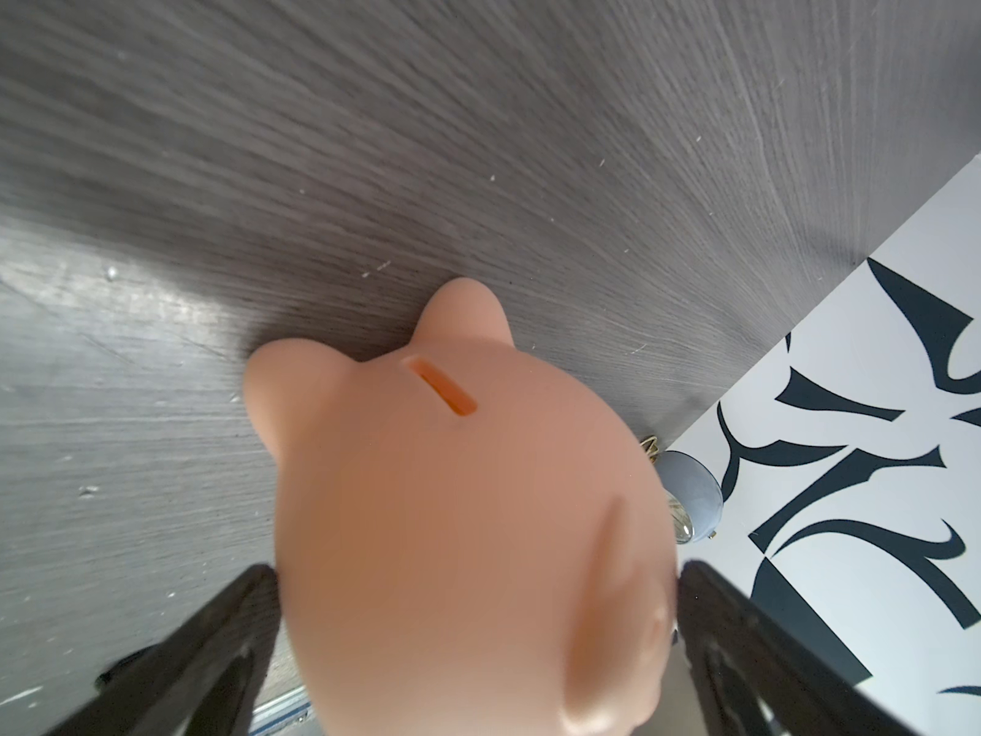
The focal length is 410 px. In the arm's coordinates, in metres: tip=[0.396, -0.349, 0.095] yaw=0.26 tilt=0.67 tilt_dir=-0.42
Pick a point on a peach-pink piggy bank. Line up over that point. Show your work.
Peach-pink piggy bank: at (476, 538)
Spot straight below the gripper: (348, 359)
Error right in the picture ≈ 0.003 m
Error up in the picture ≈ 0.025 m (measured in the arm's xy plane; from this camera angle, the point appears below the landing spot)
Picture right, in the arm's axes = (cos(yaw), sin(yaw)) = (cos(0.26), sin(0.26)) = (0.966, 0.257)
Picture up, in the arm's axes = (-sin(yaw), cos(yaw)) = (-0.257, 0.966)
Move = error right × picture right + error up × picture up = 0.003 × (0.966, 0.257) + 0.025 × (-0.257, 0.966) = (-0.004, 0.025) m
Target = tip + move = (0.396, -0.349) + (-0.004, 0.025) = (0.392, -0.324) m
Length of the move = √((-0.004)² + 0.025²) = 0.025 m
Lined up before moving (within 0.02 m)? 0.025 ≥ 0.02, so no
